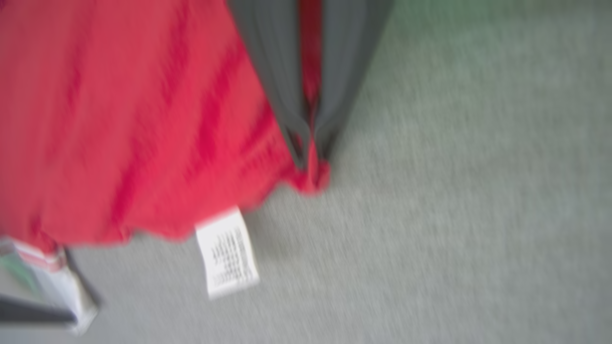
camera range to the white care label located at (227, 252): 113 millimetres
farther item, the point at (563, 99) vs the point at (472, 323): the point at (472, 323)
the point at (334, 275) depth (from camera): 117 millimetres
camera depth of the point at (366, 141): 94 millimetres
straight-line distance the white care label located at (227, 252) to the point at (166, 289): 82 millimetres
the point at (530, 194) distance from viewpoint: 84 millimetres
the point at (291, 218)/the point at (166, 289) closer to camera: the point at (291, 218)
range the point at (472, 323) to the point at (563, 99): 101 millimetres
